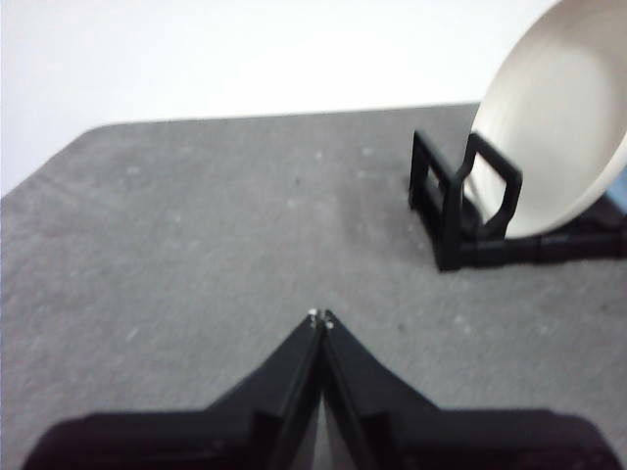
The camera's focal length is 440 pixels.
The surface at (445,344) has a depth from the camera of 29.5 centimeters.
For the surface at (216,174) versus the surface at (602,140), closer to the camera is the surface at (602,140).
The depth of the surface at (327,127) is 68.6 centimeters.
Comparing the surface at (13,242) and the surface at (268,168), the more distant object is the surface at (268,168).
